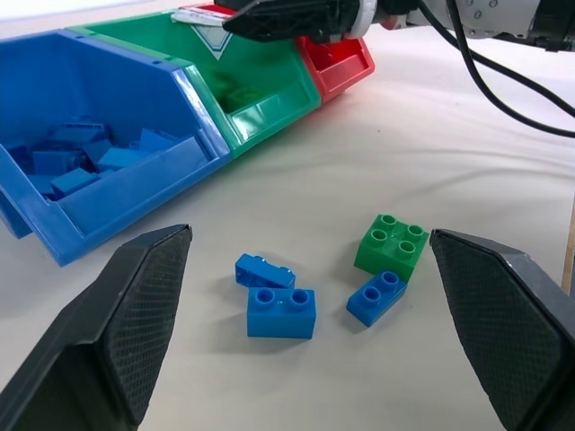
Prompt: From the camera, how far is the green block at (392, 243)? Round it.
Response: About 20 cm

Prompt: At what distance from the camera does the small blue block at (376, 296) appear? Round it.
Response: About 18 cm

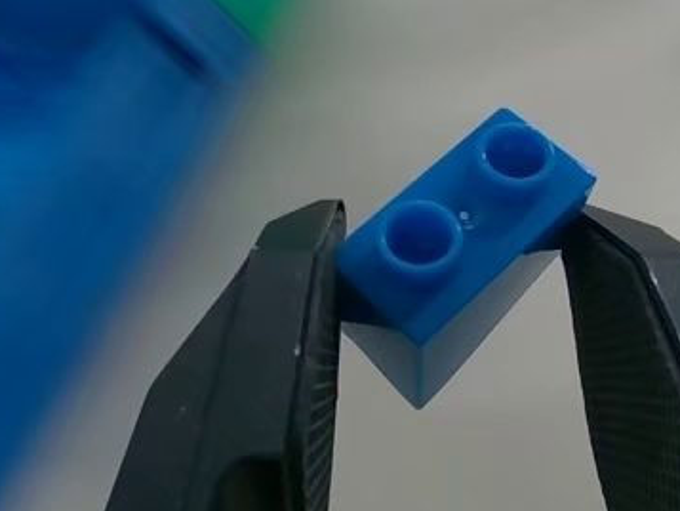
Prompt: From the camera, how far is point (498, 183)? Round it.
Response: About 9 cm

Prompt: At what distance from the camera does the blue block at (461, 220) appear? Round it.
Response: About 9 cm

